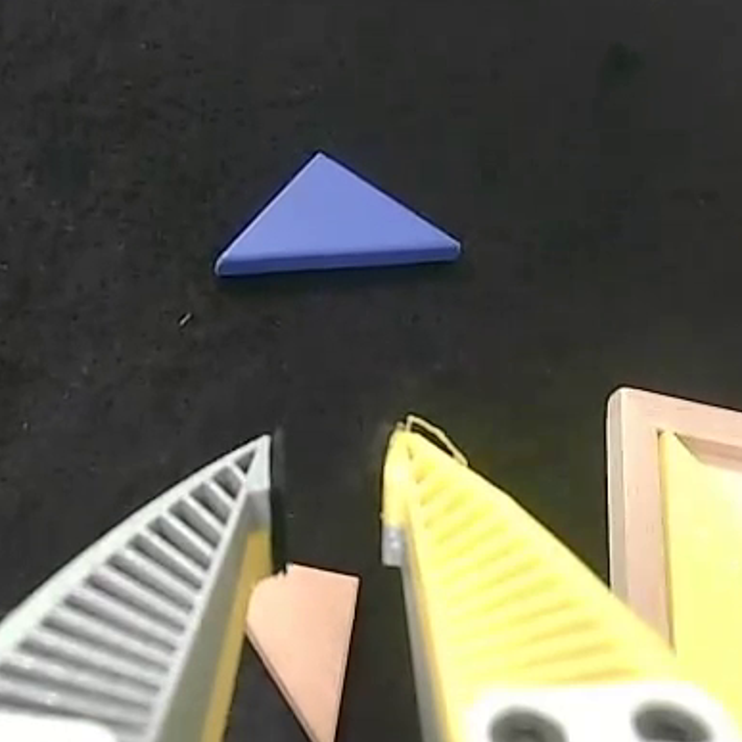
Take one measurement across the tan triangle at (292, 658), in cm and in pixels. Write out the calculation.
Physical size ≈ 1.7 cm
Endpoints: (260, 654), (344, 667)
Size in pixels = √((344 − 260)² + (667 − 654)²) = 85 px
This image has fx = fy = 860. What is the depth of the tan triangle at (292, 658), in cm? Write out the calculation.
Distance = focal length × physical size / size in pixels = 860 × 1.7 / 85 = 17.2 cm
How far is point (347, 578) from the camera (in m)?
0.19
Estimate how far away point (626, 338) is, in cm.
24.3
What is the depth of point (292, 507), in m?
0.20
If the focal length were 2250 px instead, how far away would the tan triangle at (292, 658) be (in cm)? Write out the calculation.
Distance = focal length × physical size / size in pixels = 2250 × 1.7 / 85 = 45.0 cm
